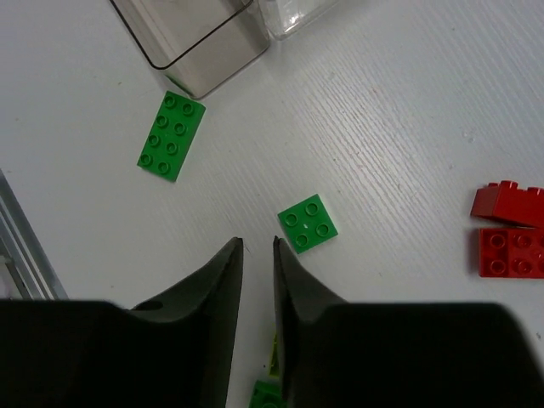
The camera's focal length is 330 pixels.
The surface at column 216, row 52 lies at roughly 21.5 cm from the camera.
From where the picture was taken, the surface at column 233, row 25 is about 20.2 cm away.
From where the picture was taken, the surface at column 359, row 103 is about 24.3 cm away.
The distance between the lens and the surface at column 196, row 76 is 22.8 cm.
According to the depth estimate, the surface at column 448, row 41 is 23.3 cm from the camera.
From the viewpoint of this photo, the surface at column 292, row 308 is 7.5 cm away.
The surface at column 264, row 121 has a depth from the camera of 25.3 cm.
